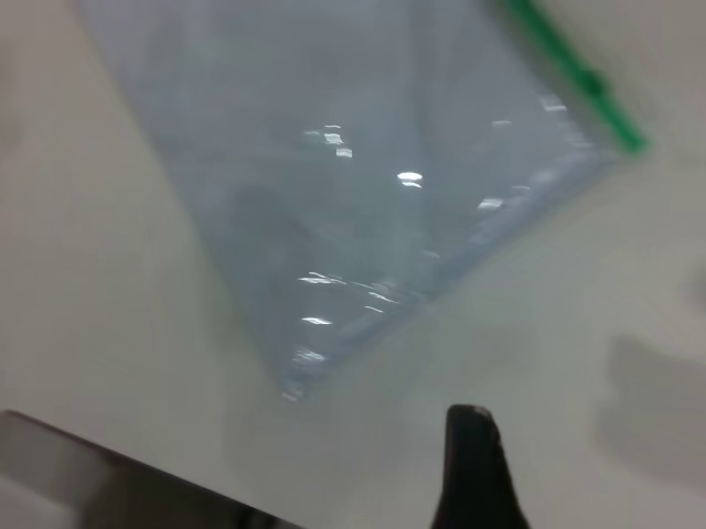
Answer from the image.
Please give distance of the bag at pixel [364, 166] from pixel [503, 65]. (Unit: m) Number only.
=> 0.090
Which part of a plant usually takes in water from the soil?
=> The roots
How far off is pixel [281, 58] from whoever took this picture in m? Number only.
=> 0.404
Distance of pixel [106, 63] relative to pixel [652, 288] in m? Number only.
=> 0.372
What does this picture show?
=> It shows a see-through plastic bag with a green zip closure lying on a pale surface.
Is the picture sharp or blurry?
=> The picture is rather blurry, with soft edges throughout.
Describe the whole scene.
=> A clear, bluish plastic bag with a green slider strip lies on an off-white surface, with bright glints on its shiny film. A dark gripper finger pokes in from the bottom edge, and a grey and dark area shows in the lower left corner. Faint shadows fall on the surface at the right.
